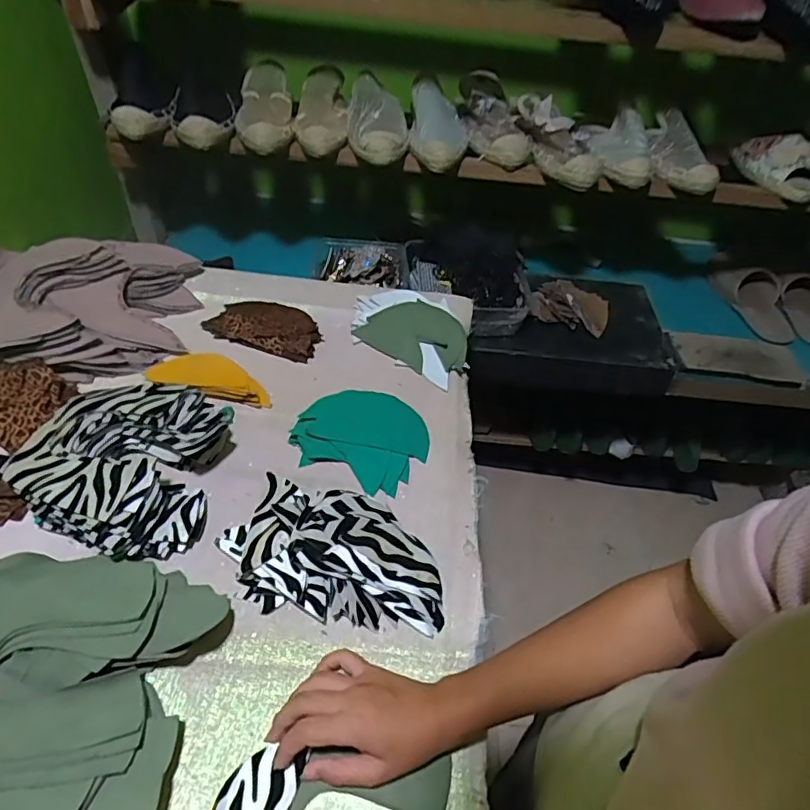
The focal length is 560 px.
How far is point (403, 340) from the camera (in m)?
0.702
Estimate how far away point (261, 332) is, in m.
0.703
